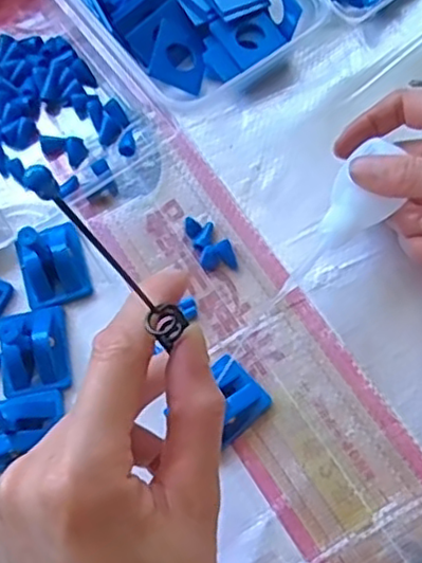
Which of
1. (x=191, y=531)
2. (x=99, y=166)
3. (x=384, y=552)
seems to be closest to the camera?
(x=191, y=531)

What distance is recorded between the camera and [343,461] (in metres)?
0.329

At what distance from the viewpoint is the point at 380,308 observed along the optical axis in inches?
14.01

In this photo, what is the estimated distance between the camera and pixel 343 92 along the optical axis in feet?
1.336

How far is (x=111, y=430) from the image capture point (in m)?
0.212

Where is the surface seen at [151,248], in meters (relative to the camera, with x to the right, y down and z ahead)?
(-0.032, -0.018, 0.383)

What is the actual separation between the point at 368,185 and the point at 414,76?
110 mm

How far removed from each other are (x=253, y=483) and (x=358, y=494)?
0.163 ft

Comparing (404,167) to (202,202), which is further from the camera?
(202,202)

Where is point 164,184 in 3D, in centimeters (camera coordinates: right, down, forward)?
(-2.6, -5.5, 39.7)

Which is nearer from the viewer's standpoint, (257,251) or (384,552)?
(384,552)

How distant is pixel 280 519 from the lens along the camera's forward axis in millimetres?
323

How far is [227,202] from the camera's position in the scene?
1.273 feet

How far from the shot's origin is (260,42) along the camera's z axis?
16.19 inches

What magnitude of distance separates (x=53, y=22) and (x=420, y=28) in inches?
8.92

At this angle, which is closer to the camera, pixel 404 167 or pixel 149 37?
pixel 404 167

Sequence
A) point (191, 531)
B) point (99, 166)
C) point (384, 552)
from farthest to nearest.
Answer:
point (99, 166) > point (384, 552) > point (191, 531)

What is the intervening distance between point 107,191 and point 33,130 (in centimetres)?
6.0

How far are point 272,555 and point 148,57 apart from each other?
0.283 m

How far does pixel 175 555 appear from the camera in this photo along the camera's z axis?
0.213 metres

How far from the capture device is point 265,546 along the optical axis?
12.56 inches

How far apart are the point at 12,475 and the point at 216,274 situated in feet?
0.590

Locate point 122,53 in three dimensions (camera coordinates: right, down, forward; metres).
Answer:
(-0.051, -0.133, 0.413)
